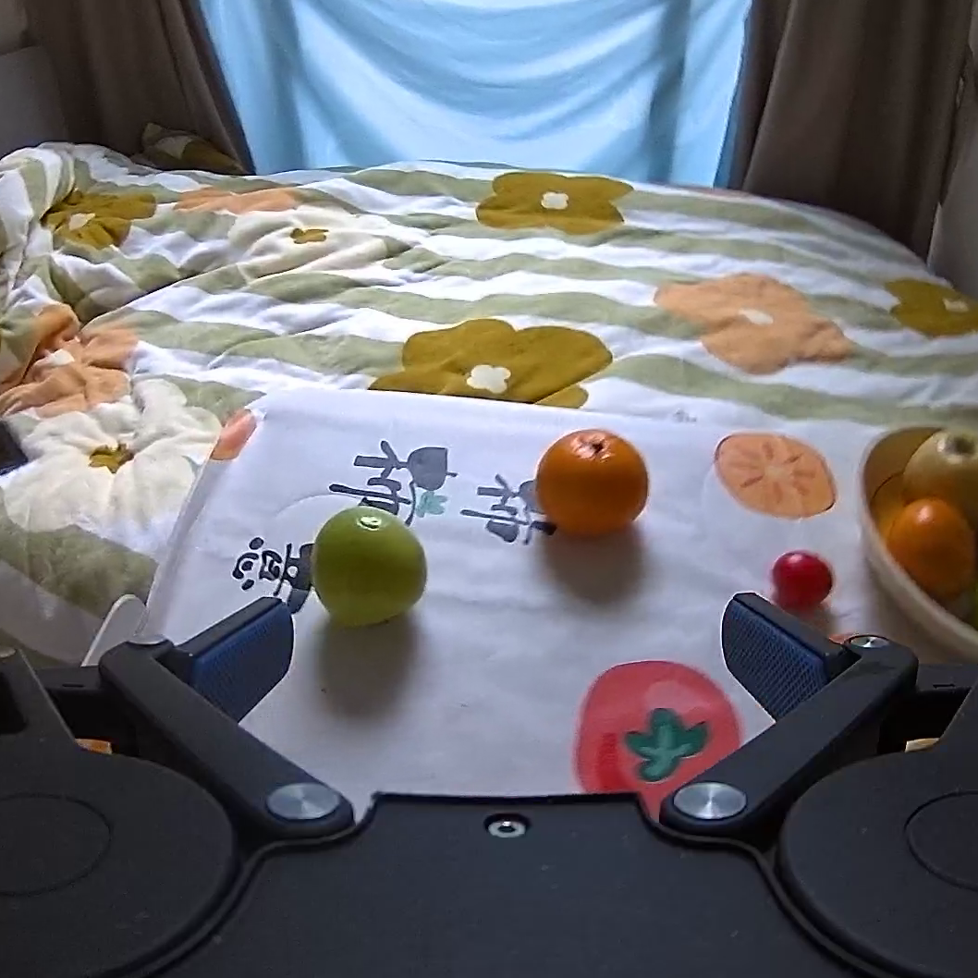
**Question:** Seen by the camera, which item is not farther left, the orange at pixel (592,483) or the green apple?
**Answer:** the orange

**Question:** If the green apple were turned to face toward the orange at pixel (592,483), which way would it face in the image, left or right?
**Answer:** right

